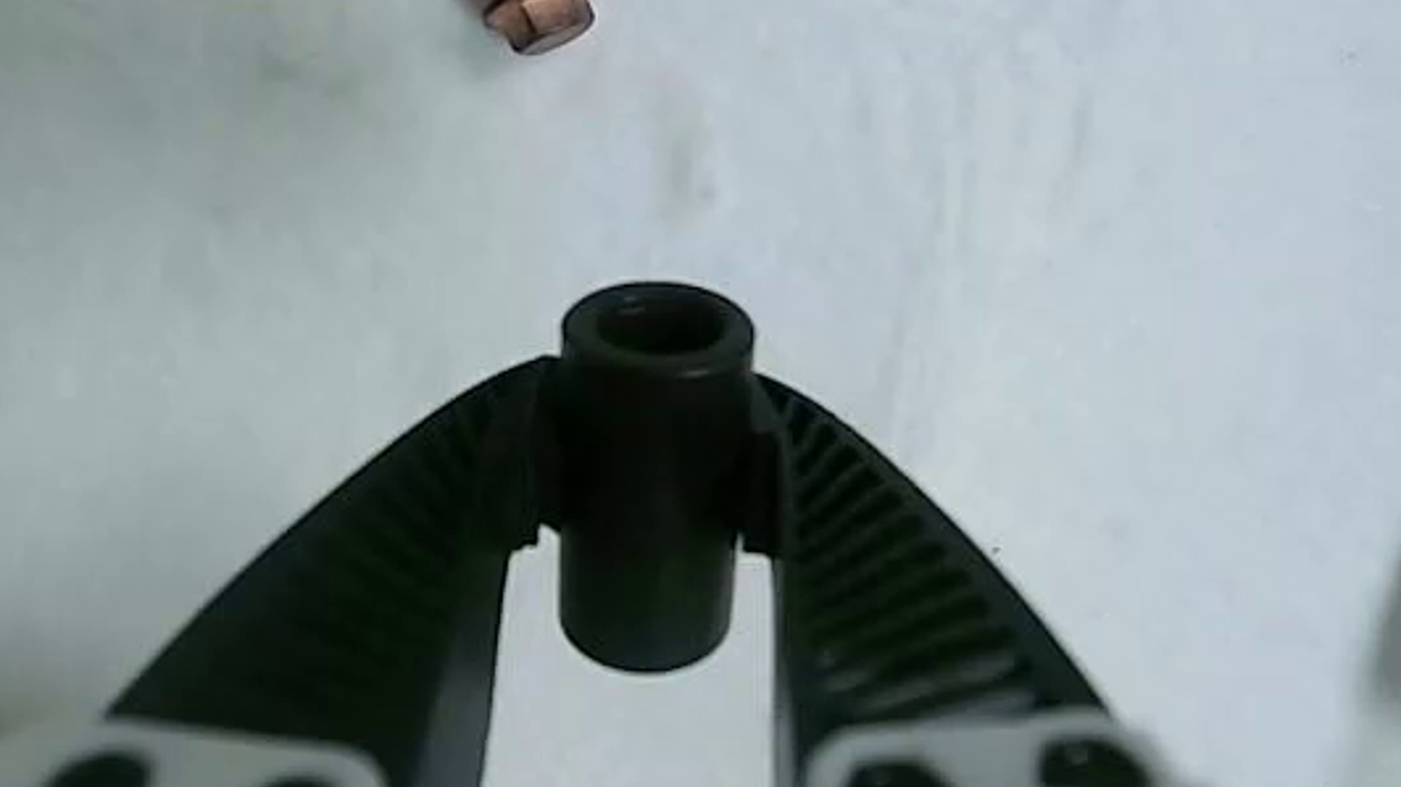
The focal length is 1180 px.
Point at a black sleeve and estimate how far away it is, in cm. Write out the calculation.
Pixel: (654, 511)
Edges: (659, 282), (659, 672)
Apparent span = 672 - 282 = 390 px
Real span ~ 4.3 cm
Distance from the camera = focal length * real span / apparent span = 1180 * 4.3 / 390 = 13.0 cm
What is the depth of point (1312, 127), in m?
0.23
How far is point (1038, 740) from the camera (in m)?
0.08
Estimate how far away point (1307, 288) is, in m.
0.23
